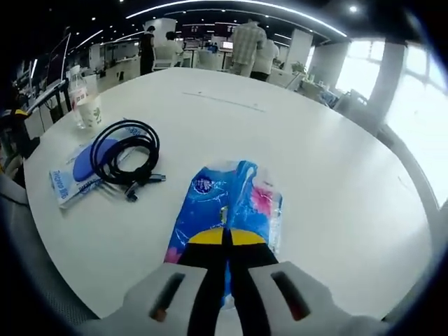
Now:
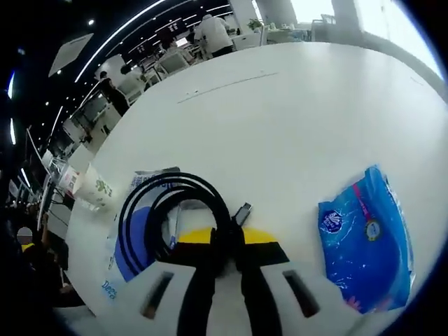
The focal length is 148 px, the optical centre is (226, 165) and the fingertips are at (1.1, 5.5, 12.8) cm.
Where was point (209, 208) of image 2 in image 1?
[149, 155]
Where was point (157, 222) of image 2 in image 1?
[115, 152]
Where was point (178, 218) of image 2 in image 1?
[130, 153]
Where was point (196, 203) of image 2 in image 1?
[146, 150]
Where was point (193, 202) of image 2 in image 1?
[145, 149]
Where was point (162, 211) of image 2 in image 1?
[123, 145]
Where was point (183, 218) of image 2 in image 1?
[132, 154]
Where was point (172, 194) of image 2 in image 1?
[135, 139]
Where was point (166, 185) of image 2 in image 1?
[136, 132]
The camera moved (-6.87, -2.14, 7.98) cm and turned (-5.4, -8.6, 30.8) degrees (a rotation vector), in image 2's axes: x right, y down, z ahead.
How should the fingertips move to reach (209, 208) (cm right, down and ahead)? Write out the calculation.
In image 1: (149, 155)
Lens distortion: too large to triangulate
Depth ≈ 13.6 cm
Right of the camera ≈ -1.6 cm
Down from the camera ≈ 4.1 cm
Offset = (right, down, depth) − fingertips = (-1.6, 4.1, 13.6) − (1.1, 5.5, 12.8) = (-2.7, -1.4, 0.8) cm
Would closing now pinch that exact spot? maybe
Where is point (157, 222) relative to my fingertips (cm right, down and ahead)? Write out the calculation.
In image 1: (115, 152)
Lens distortion: too large to triangulate
Depth ≈ 14.3 cm
Right of the camera ≈ -7.7 cm
Down from the camera ≈ 6.5 cm
Offset = (right, down, depth) − fingertips = (-7.7, 6.5, 14.3) − (1.1, 5.5, 12.8) = (-8.8, 1.0, 1.5) cm
Would closing now pinch that exact spot? no
